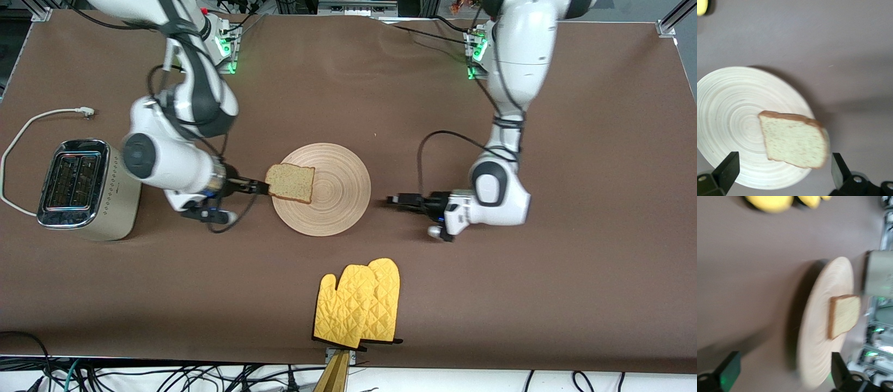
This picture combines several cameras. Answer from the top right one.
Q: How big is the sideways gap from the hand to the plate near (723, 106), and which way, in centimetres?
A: Left by 15 centimetres
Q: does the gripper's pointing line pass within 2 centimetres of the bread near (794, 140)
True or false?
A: False
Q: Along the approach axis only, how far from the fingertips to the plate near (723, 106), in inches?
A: Roughly 8 inches
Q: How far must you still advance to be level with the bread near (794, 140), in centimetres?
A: Roughly 13 centimetres
